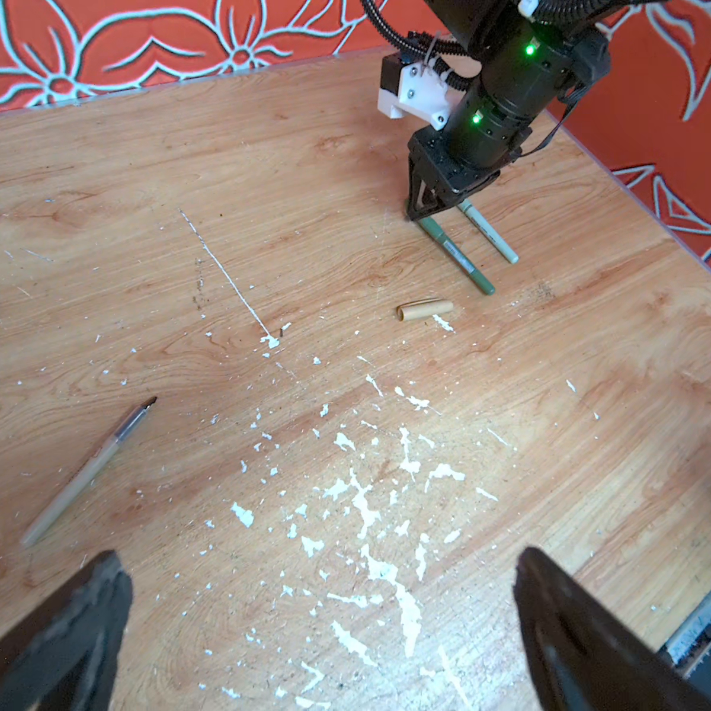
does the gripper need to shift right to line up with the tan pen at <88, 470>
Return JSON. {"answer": false}
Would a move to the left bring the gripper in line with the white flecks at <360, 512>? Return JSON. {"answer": false}
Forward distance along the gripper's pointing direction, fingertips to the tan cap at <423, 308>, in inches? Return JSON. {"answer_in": 12.2}
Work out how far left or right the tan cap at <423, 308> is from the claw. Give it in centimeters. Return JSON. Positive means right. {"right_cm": 11.0}
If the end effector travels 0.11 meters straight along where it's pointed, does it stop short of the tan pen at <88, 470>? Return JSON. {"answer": true}
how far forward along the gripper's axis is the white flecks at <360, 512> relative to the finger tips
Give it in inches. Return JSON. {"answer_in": 6.4}
